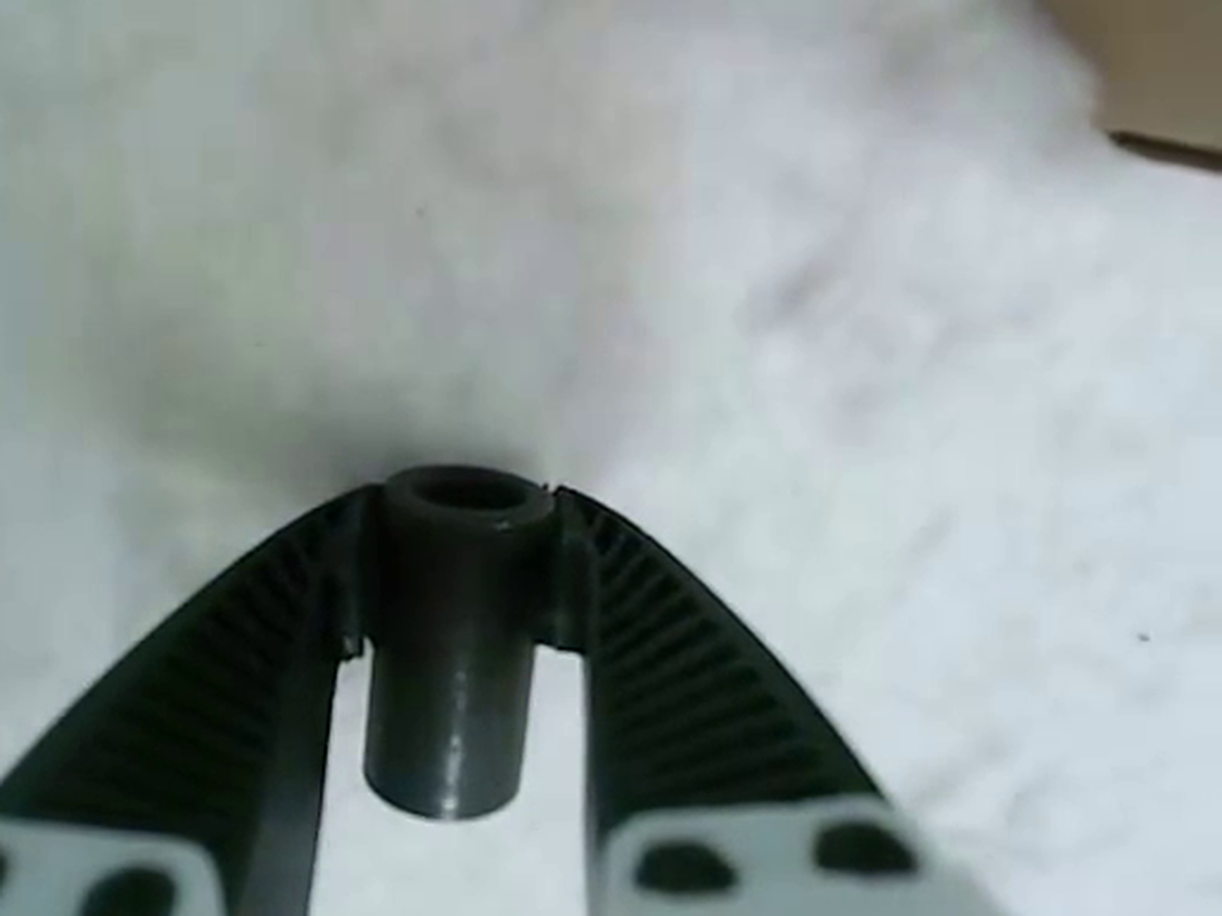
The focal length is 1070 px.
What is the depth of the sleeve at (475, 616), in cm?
12.0
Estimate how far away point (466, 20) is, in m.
0.12
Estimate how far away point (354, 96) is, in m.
0.12
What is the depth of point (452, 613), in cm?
11.5
